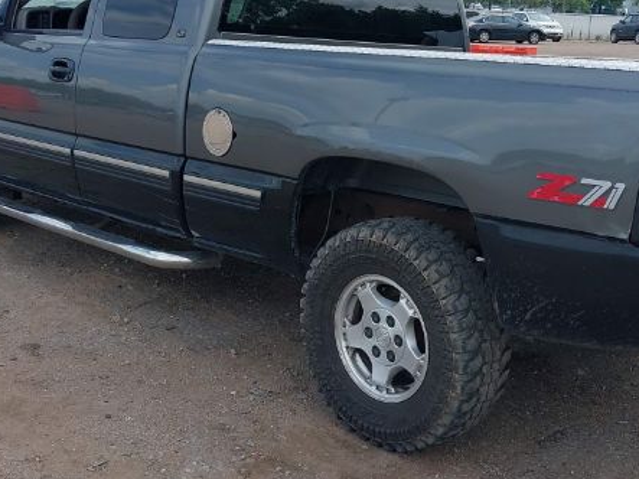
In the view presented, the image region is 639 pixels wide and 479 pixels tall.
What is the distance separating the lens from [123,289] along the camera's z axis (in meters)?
5.10

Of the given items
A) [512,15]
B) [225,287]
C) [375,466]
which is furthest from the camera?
[512,15]

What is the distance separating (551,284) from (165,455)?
5.14 feet

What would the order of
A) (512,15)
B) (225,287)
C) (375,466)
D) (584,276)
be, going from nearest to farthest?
(584,276) → (375,466) → (225,287) → (512,15)

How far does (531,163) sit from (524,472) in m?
1.23

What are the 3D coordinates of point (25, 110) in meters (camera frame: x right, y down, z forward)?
(-1.61, -0.71, 4.90)

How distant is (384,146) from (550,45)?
135 ft

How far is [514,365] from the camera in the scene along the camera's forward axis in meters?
4.26

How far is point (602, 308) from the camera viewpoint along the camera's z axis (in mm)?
2781

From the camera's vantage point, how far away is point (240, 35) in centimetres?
401

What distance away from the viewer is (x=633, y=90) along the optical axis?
8.48 feet

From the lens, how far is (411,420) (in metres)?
3.29

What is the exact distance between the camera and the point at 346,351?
11.5 feet

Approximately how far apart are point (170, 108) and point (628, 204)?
2144mm

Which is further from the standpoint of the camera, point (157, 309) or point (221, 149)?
point (157, 309)

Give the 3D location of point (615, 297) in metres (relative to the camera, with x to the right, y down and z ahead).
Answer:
(0.92, 0.18, 2.74)

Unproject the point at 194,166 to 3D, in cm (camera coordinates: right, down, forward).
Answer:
(-56, -33, 395)

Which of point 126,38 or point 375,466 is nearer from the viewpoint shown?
point 375,466

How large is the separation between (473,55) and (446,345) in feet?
3.34

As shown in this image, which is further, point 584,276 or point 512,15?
point 512,15

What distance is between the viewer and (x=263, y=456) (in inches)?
134

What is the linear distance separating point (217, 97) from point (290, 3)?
0.75m

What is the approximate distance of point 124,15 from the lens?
434 centimetres
